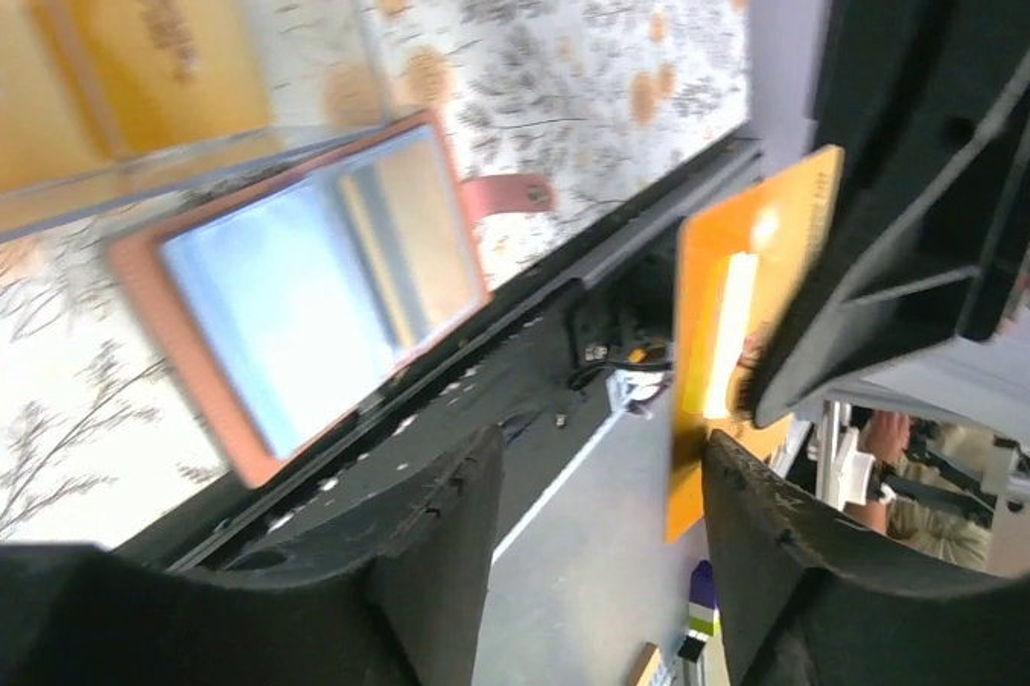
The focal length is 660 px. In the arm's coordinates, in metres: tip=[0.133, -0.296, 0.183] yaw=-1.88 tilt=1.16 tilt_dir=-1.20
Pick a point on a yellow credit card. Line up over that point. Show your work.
Yellow credit card: at (753, 238)
Spot straight below the gripper: (182, 348)
Gap right in the picture ≈ 0.006 m
Gap up in the picture ≈ 0.046 m
Picture right, in the arm's axes = (cos(yaw), sin(yaw)) = (cos(-1.88), sin(-1.88)) = (-0.304, -0.953)
Picture up, in the arm's axes = (-sin(yaw), cos(yaw)) = (0.953, -0.304)
Move = gap right * picture right + gap up * picture up = 0.006 * (-0.304, -0.953) + 0.046 * (0.953, -0.304) = (0.042, -0.020) m
Target = tip + move = (0.133, -0.296) + (0.042, -0.020) = (0.175, -0.316) m
Distance to move = sqrt(0.042^2 + (-0.020)^2) = 0.047 m
Lined up to begin with (within 0.02 m)? 0.047 >= 0.02, so no
